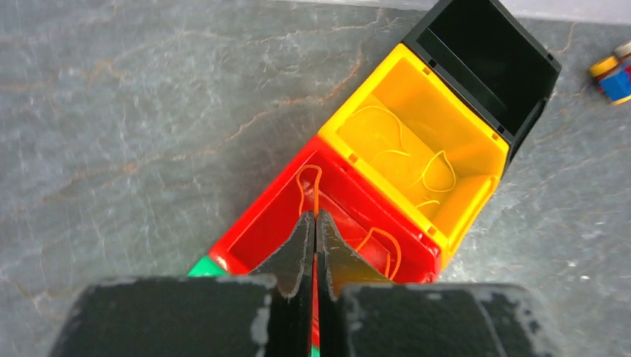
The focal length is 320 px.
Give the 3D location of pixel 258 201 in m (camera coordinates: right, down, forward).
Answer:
(-0.045, 0.017, 0.232)

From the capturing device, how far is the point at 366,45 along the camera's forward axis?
36.7cm

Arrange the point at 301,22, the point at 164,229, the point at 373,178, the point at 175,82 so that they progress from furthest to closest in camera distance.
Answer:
1. the point at 301,22
2. the point at 175,82
3. the point at 164,229
4. the point at 373,178

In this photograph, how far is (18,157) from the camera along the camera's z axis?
26.8cm

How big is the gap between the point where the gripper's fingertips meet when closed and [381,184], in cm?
12.1

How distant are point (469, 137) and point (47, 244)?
0.39m

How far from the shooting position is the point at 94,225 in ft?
0.90

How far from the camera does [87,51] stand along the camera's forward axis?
293mm

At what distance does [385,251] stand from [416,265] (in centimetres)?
3.6

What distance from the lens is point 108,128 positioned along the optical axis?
28.8 cm

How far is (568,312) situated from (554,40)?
1.187ft

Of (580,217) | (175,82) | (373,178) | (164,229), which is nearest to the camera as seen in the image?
(373,178)

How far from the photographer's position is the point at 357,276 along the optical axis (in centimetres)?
7.9

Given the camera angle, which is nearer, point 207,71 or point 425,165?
point 207,71

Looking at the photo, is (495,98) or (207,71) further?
(495,98)

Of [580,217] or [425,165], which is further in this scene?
[580,217]

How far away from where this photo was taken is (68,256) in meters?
0.27

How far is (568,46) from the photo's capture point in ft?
1.47

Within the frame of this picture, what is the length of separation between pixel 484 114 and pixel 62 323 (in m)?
0.41

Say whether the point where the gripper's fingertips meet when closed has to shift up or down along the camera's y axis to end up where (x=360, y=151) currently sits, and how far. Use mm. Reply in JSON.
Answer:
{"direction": "up", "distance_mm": 48}

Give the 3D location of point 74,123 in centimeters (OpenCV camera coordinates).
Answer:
(-21.9, -4.9, 28.2)

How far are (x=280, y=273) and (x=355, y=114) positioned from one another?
0.28 metres

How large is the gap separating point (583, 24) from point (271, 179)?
0.51 metres

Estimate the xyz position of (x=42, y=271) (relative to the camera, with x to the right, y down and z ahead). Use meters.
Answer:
(-0.228, 0.076, 0.260)

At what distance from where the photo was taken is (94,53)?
29.4 centimetres

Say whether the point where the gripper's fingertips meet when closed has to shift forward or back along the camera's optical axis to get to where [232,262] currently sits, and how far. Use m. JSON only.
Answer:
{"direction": "forward", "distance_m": 0.074}

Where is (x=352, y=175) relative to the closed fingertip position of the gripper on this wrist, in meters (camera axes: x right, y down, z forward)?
(0.027, -0.022, 0.105)
